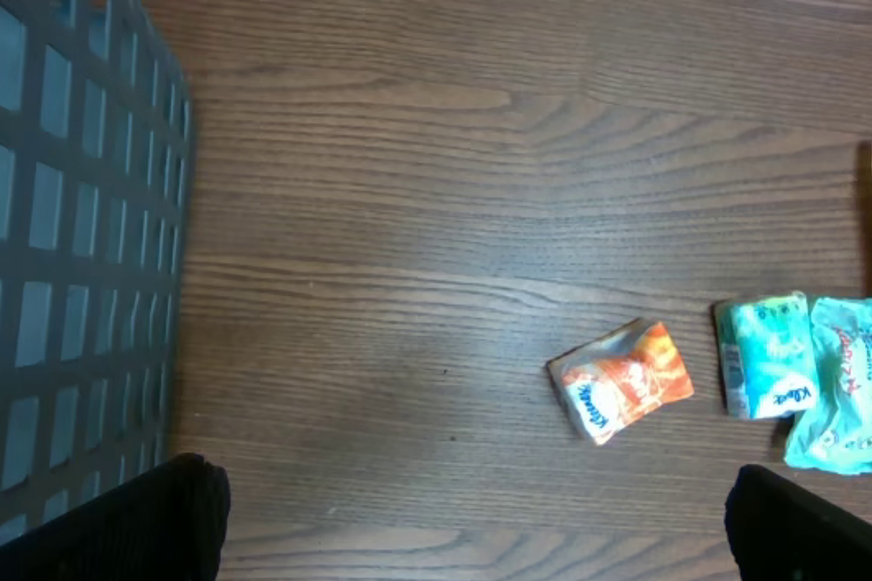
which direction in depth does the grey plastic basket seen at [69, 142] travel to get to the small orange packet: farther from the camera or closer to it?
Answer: farther
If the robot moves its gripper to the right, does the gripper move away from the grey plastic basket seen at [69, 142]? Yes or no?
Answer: yes
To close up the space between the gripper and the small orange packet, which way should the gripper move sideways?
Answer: right
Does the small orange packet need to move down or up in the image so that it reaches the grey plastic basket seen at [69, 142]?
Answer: up
